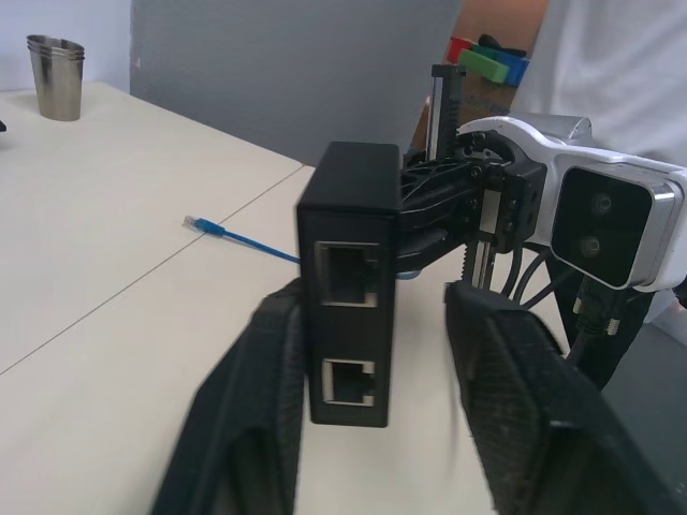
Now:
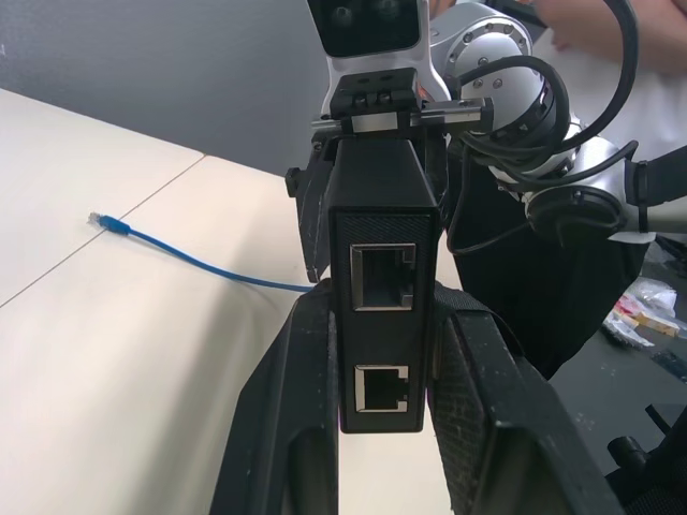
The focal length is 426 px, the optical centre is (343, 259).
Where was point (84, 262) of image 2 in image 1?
[186, 261]
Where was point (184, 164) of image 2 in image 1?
[284, 173]
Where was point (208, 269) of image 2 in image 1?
hidden
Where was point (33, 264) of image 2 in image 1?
[142, 259]
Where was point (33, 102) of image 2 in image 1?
[158, 109]
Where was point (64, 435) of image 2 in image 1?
[153, 431]
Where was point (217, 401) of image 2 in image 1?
hidden
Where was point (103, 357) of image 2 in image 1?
[194, 358]
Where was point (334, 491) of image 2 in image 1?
on the gripper
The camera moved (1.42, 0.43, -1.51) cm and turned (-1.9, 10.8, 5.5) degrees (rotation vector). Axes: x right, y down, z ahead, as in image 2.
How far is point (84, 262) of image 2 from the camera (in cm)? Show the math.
Same point in image 1: (186, 261)
Lens distortion: small
Without the rotation = (186, 261) rotated by (1.9, -10.8, -5.5) degrees = (87, 267)
Parallax in y = 267 - 262 = 5 px, too small to triangulate
Estimated depth ≈ 35.7 cm
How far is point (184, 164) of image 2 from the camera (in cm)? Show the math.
Same point in image 1: (284, 173)
Lens distortion: small
Without the rotation = (284, 173) rotated by (1.9, -10.8, -5.5) degrees = (189, 164)
Parallax in x = 189 - 184 = 5 px, too small to triangulate
Estimated depth ≈ 58.4 cm
